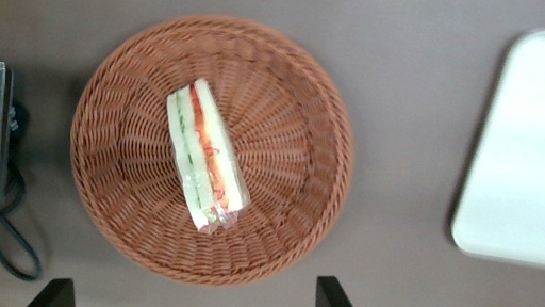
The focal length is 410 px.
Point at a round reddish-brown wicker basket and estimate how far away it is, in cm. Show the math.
Location: (287, 99)
Edges: (70, 136), (351, 165)
Size in pixels = sqrt((351 - 70)^2 + (165 - 136)^2) = 282 px
Actual size ≈ 29.0 cm
Distance = focal length * actual size / size in pixels = 410 * 29.0 / 282 = 42.2 cm
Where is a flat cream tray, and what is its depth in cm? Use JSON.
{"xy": [527, 151], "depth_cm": 47.7}
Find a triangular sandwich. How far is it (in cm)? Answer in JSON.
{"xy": [205, 154], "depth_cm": 39.8}
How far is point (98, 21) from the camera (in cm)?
44.5
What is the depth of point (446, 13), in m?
0.439
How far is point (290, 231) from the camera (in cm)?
47.1
